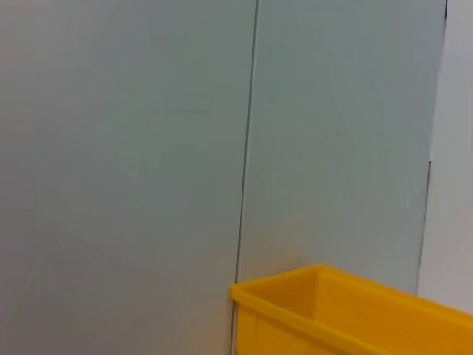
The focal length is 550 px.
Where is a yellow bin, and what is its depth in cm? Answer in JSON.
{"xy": [355, 318], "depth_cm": 55.7}
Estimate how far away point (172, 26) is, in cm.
42.5
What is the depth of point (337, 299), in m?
0.572
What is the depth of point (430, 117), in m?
0.763
